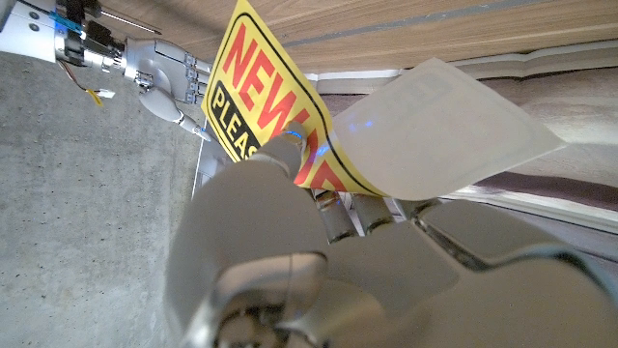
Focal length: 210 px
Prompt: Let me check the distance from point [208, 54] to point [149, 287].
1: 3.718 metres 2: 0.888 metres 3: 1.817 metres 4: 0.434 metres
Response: 2

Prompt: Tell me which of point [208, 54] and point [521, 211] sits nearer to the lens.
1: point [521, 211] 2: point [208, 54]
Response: 1

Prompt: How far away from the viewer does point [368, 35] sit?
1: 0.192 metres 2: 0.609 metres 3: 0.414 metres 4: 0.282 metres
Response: 3

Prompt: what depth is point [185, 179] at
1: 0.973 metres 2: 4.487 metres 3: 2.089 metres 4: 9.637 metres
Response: 1

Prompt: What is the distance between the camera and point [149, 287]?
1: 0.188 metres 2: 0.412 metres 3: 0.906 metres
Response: 3

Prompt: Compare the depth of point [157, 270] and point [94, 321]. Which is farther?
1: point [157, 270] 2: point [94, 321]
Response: 1

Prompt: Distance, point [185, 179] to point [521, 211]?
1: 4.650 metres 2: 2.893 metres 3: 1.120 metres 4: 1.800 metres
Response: 3

